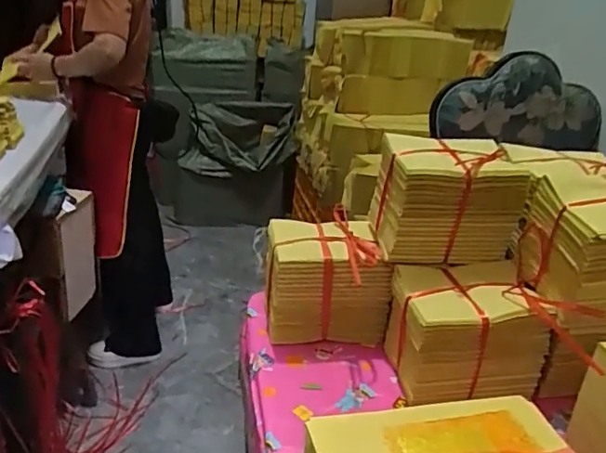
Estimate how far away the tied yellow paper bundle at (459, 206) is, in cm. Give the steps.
Endpoints: (371, 198), (525, 198)
True size ≈ 21.1 cm
Apparent size = 525 - 371 = 154 px
Focal length ≈ 550 px
Distance = focal length * true size / apparent size = 550 * 21.1 / 154 = 75.4 cm
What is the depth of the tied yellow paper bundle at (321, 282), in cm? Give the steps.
Endpoints: (265, 281), (391, 281)
True size ≈ 18.0 cm
Apparent size = 391 - 265 = 126 px
Distance = focal length * true size / apparent size = 550 * 18.0 / 126 = 78.6 cm
